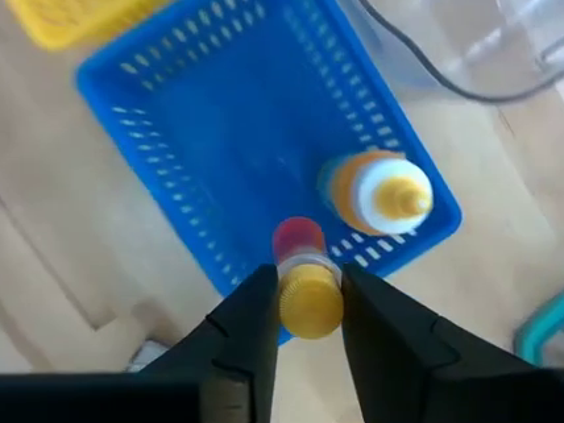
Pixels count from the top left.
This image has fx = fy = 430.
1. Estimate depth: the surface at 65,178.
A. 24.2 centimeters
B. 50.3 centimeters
A
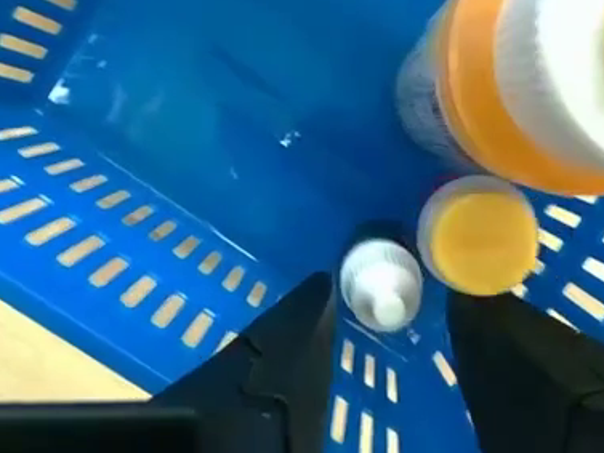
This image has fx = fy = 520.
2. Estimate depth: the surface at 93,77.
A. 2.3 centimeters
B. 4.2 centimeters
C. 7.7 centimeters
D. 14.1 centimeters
D
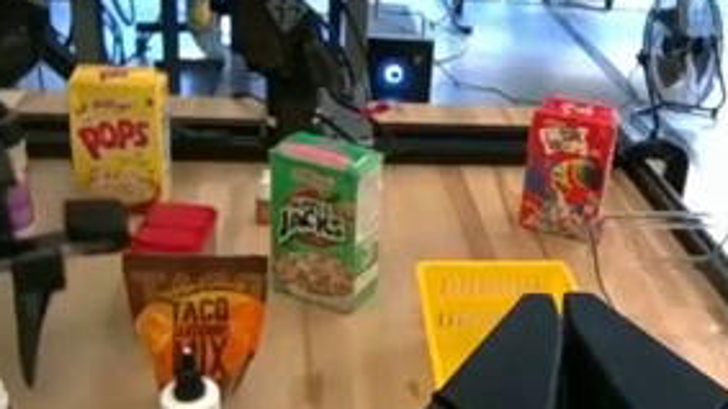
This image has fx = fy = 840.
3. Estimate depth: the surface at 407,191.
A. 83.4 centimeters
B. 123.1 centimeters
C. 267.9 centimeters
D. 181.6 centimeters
A
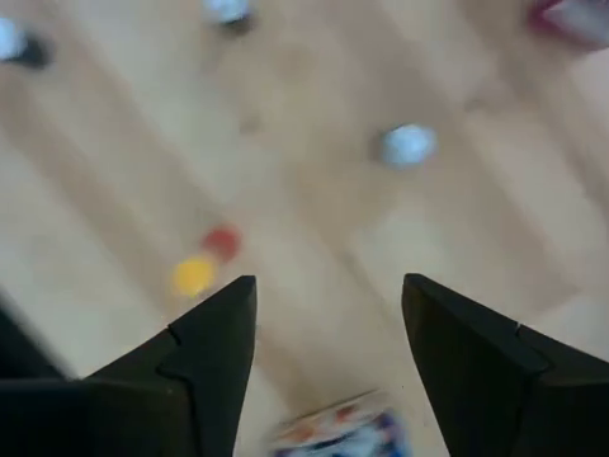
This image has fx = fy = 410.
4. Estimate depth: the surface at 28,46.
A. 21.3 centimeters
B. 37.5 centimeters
A
